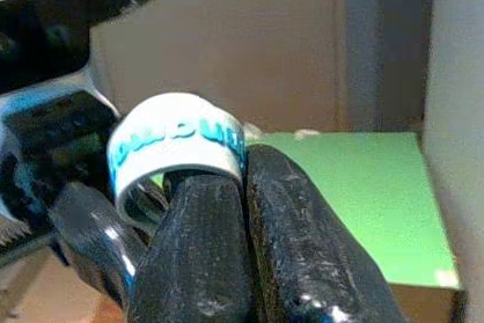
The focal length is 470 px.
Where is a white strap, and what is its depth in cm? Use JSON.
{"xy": [176, 141], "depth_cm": 8.7}
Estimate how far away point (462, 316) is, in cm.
68.0
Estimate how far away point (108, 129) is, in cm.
16.9
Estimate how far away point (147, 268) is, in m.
0.064
